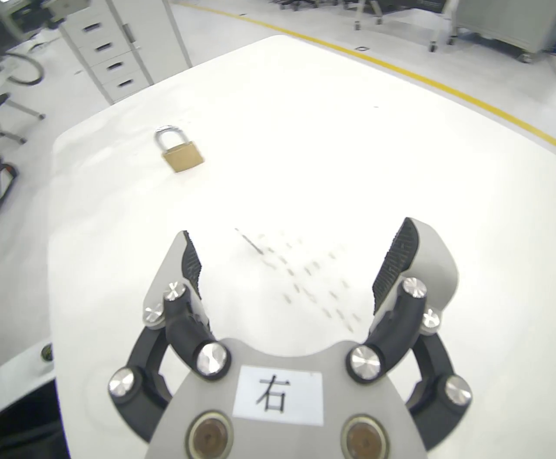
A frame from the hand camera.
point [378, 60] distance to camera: 193.2 cm.
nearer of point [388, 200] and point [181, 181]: Point [388, 200].
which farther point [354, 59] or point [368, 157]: Point [354, 59].
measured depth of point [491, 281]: 16.1 cm.
